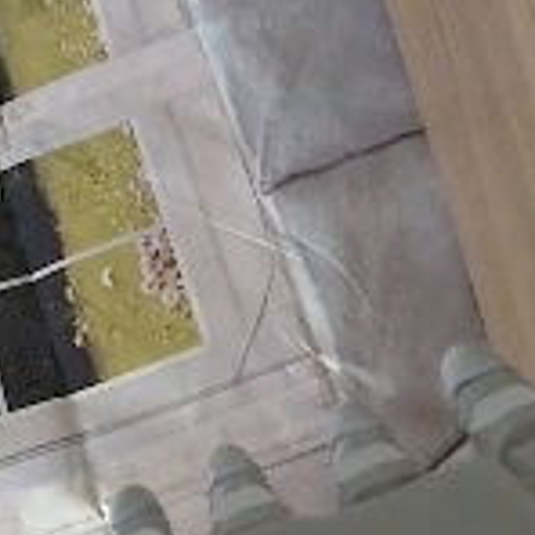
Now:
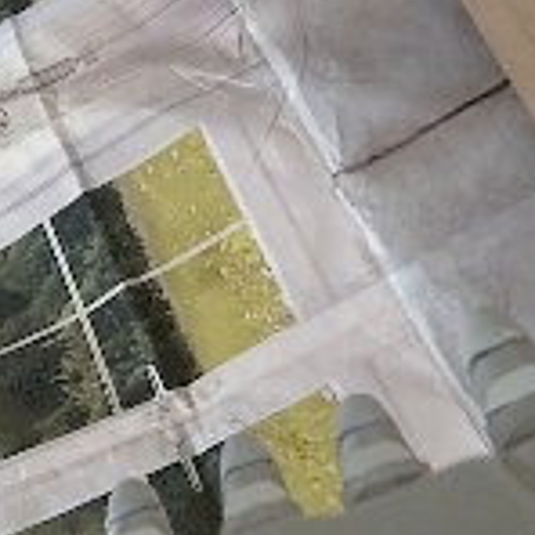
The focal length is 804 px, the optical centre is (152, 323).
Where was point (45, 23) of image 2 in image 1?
out of view
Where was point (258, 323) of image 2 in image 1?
[73, 55]
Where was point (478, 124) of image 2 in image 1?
out of view
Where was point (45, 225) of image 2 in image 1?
out of view
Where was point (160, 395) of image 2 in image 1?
out of view
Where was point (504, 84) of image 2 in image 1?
out of view
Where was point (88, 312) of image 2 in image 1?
out of view
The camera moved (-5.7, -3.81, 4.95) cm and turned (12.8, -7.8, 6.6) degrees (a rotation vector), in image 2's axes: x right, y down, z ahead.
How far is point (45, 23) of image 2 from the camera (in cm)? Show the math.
Match in image 1: out of view, so can't triangulate
Depth by eye ≈ 66.1 cm
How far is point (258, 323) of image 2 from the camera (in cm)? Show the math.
Match in image 1: (73, 55)
Lens distortion: small, but non-square pixels can throw off triangulation
Depth by eye ≈ 51.5 cm
